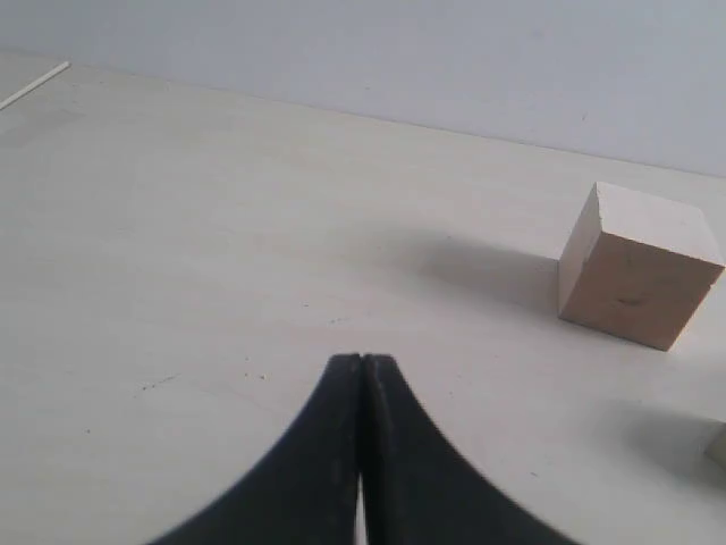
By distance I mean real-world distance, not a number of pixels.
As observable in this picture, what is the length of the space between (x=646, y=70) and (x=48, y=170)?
1.981 feet

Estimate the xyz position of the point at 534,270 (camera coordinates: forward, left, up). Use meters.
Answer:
(0.461, -0.143, -0.020)

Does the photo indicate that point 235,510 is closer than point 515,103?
Yes

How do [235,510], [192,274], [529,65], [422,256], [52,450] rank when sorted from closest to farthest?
1. [235,510]
2. [52,450]
3. [192,274]
4. [422,256]
5. [529,65]

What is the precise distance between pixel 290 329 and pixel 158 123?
316 mm

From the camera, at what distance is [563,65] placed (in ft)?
2.034

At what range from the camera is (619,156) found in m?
0.678

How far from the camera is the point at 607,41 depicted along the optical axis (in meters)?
0.601

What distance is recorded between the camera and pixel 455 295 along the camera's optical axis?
419 millimetres

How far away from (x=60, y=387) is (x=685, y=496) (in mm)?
347

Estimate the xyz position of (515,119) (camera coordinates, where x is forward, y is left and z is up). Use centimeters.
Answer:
(66.1, -18.2, 15.0)

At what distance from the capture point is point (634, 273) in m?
0.380

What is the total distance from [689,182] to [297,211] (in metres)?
0.466

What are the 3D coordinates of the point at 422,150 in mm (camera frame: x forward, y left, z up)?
(612, -68, 106)

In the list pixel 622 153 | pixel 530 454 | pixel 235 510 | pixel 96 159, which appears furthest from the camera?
pixel 622 153

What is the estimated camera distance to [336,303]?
0.392 meters

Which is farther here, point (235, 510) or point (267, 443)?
point (267, 443)

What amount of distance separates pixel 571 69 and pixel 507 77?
6.8 centimetres

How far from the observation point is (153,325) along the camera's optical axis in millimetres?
352

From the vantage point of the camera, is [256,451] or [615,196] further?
[615,196]

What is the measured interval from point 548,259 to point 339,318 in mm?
203

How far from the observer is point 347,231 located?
1.532 feet

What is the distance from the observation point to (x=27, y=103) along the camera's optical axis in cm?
55.9
